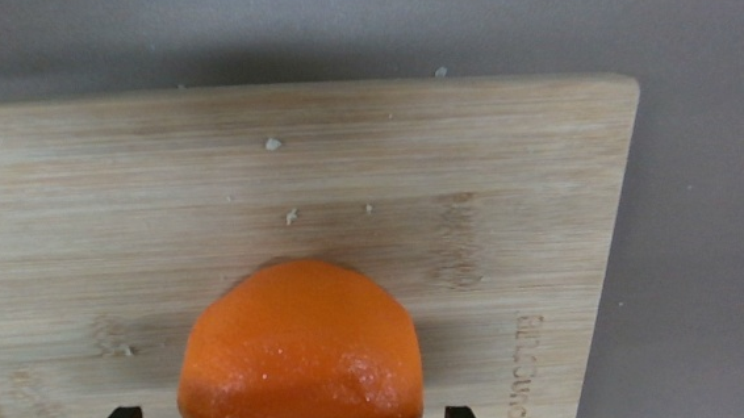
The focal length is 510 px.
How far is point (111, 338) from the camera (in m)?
0.180
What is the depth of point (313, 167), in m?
0.160
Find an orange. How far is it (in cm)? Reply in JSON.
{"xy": [301, 384], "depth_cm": 12.8}
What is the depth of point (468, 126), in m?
0.157
